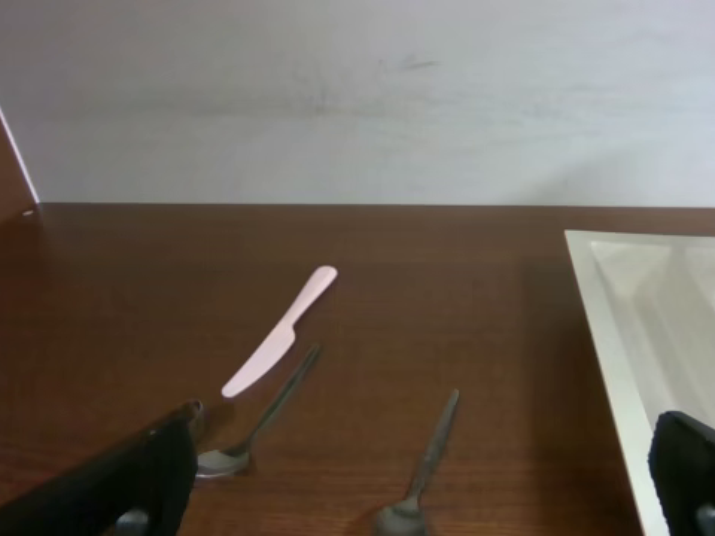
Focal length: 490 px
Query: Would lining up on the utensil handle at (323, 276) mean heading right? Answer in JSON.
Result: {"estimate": false}
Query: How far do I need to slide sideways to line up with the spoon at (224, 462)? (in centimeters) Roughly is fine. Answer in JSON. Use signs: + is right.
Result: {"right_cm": -12}
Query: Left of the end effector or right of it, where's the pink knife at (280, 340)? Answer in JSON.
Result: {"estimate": "left"}
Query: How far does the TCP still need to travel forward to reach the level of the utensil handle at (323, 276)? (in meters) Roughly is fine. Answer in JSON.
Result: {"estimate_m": 0.34}
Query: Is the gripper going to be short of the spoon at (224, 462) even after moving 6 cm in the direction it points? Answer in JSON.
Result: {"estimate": true}
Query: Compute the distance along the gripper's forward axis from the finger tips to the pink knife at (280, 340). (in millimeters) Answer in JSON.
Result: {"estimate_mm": 246}
